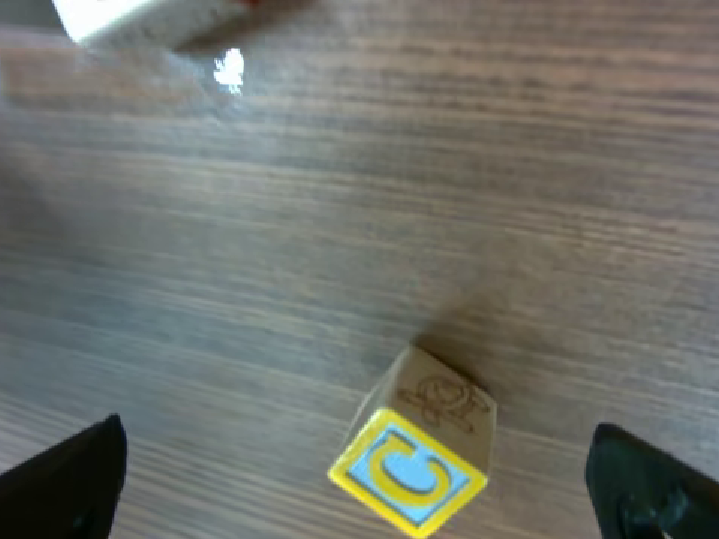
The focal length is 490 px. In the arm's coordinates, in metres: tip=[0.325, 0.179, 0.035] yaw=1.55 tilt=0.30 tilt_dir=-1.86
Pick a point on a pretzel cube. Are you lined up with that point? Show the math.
Pretzel cube: at (412, 464)
Where the gripper would land: (383, 385)
Error right in the image ≈ 0.009 m
Error up in the image ≈ -0.015 m
Image right, in the arm's axes = (cos(yaw), sin(yaw)) = (cos(1.55), sin(1.55)) = (0.021, 1.000)
Image up, in the arm's axes = (-sin(yaw), cos(yaw)) = (-1.000, 0.021)
Move = error right × image right + error up × image up = 0.009 × (0.021, 1.000) + (-0.015) × (-1.000, 0.021) = (0.015, 0.009) m
Target = tip + move = (0.325, 0.179) + (0.015, 0.009) = (0.340, 0.188) m
Distance to move = √(0.015² + 0.009²) = 0.017 m
Lined up (within 0.02 m)? 0.017 < 0.02, so yes
